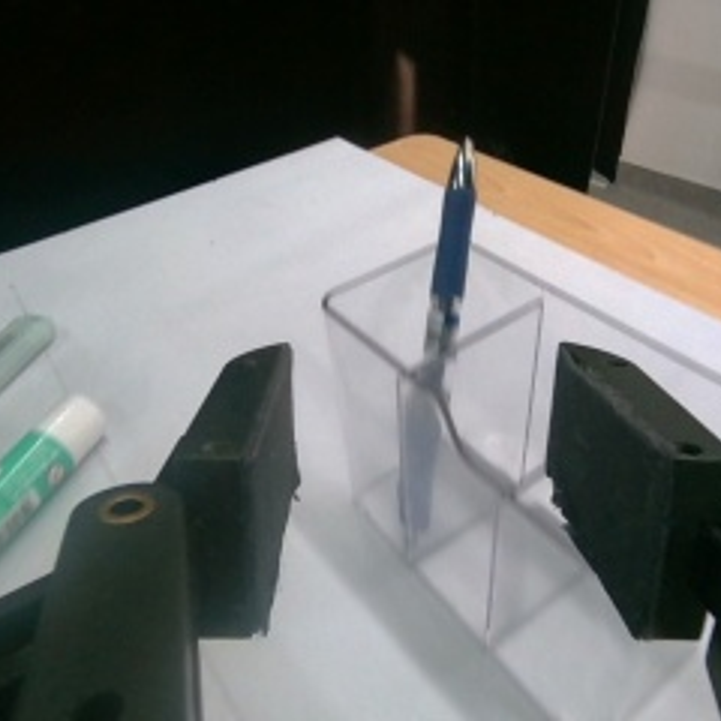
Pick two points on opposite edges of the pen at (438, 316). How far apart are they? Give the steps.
Real span: about 14.4 cm
Edges: (405, 545), (464, 143)
Span in pixels = sqrt((464 - 405)^2 + (545 - 143)^2) = 406 px
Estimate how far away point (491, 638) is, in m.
0.217
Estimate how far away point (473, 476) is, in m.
0.174
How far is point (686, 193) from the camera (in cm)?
170.2
